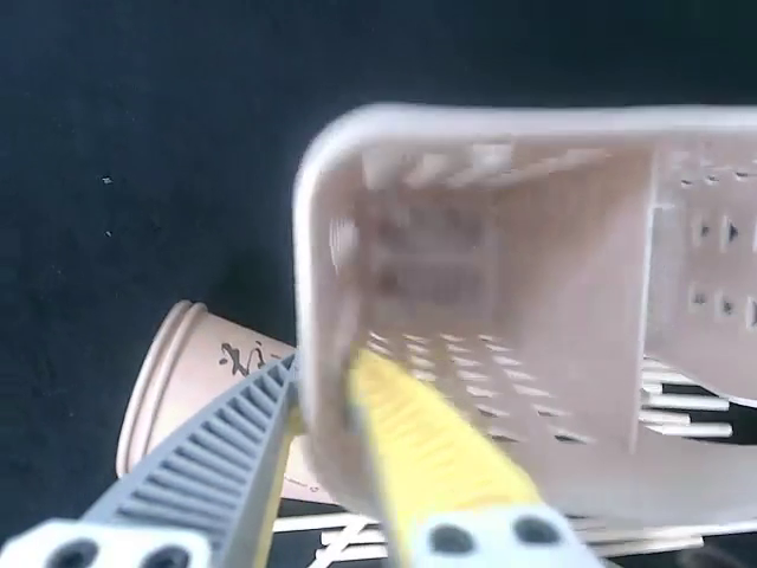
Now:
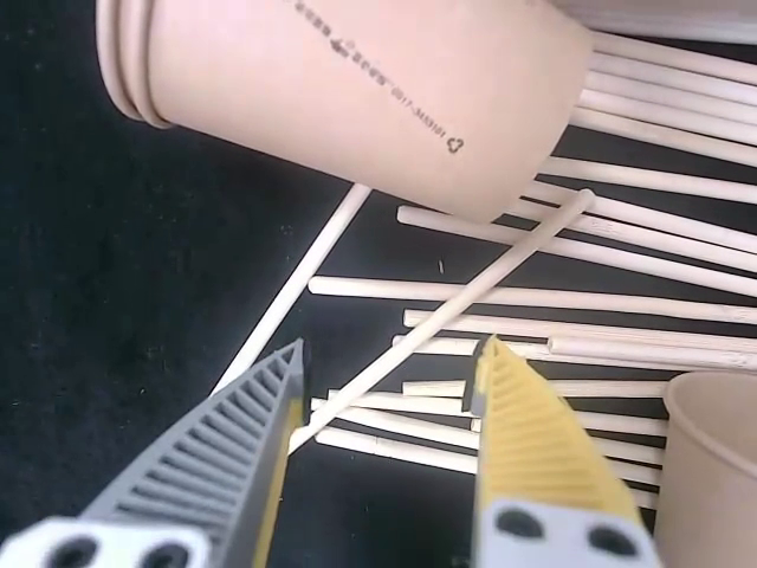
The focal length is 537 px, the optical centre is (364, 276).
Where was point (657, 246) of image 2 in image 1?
hidden
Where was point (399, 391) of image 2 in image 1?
out of view
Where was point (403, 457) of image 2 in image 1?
out of view
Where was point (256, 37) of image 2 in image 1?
hidden
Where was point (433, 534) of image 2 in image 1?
out of view
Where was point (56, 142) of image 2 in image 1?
[96, 452]
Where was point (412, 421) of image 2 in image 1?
out of view
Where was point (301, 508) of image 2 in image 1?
out of view
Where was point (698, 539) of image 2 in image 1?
out of view
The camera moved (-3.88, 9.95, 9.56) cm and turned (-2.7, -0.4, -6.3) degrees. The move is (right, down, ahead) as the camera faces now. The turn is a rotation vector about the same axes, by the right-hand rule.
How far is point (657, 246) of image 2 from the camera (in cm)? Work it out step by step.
Match in image 1: hidden, so can't triangulate
Depth by eye ≈ 17.3 cm
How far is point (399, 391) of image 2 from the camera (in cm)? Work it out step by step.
Match in image 1: out of view, so can't triangulate
Depth by eye ≈ 18.0 cm
